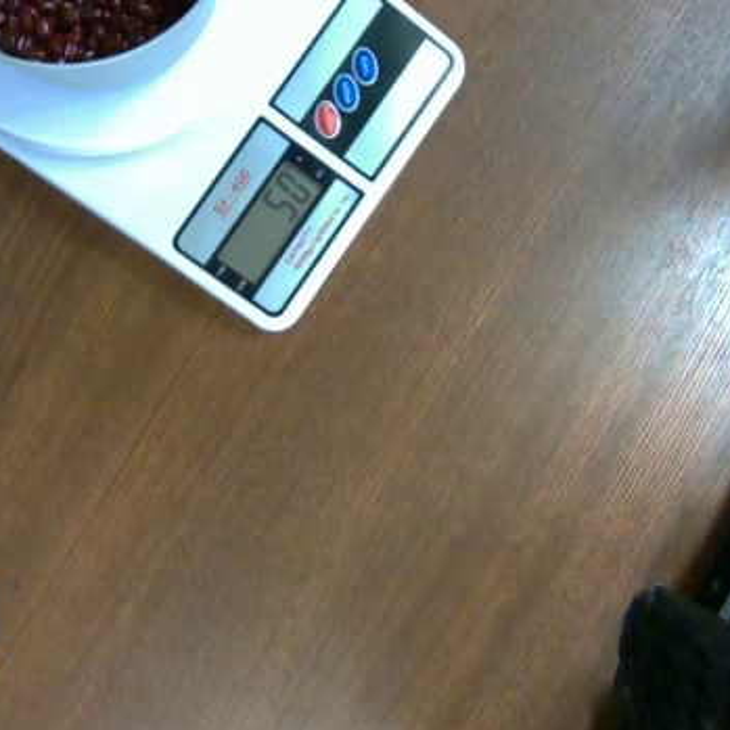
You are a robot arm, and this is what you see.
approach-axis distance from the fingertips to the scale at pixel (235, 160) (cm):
22.9
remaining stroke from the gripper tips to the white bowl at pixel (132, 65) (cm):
18.6
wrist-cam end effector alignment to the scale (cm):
left 3.5, then up 2.9
